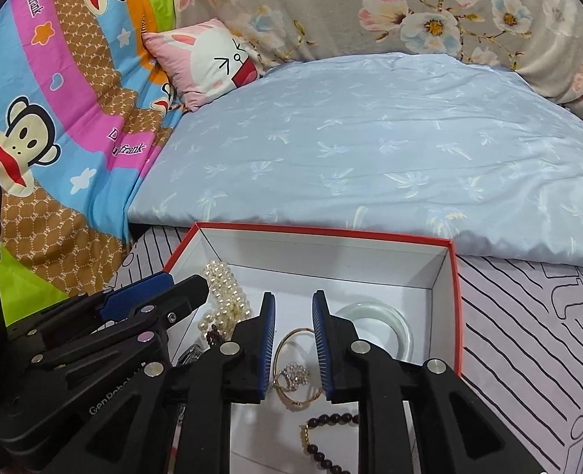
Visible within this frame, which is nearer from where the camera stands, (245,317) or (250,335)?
(250,335)

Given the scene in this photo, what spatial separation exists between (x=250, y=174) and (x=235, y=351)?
278 millimetres

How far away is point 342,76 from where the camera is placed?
60.6 centimetres

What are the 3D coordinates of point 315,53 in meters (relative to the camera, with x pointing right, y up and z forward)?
(0.089, 0.687, 0.753)

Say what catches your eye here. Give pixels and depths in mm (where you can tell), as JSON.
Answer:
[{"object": "cartoon blanket", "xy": [49, 109]}, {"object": "red-rimmed white box", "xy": [457, 291], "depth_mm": 129}, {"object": "dark bead bracelet", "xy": [327, 444]}, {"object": "sparkling ring", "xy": [296, 374]}, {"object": "pale jade bangle", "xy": [388, 323]}]

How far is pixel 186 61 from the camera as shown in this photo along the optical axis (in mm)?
592

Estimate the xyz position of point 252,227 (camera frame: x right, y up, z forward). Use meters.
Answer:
(-0.034, 0.008, 0.215)

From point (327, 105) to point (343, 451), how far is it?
1.727ft

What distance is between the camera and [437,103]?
0.40 m

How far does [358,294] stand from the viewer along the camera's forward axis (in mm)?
215

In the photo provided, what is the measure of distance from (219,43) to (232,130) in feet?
1.68

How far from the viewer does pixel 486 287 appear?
0.18 metres

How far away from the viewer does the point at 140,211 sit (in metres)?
0.34

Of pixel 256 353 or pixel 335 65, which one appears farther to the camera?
pixel 335 65

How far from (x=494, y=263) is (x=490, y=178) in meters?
0.11

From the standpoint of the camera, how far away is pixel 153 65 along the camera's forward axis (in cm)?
58.1

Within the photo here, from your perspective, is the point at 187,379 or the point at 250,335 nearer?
the point at 187,379

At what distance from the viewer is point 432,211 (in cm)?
20.8
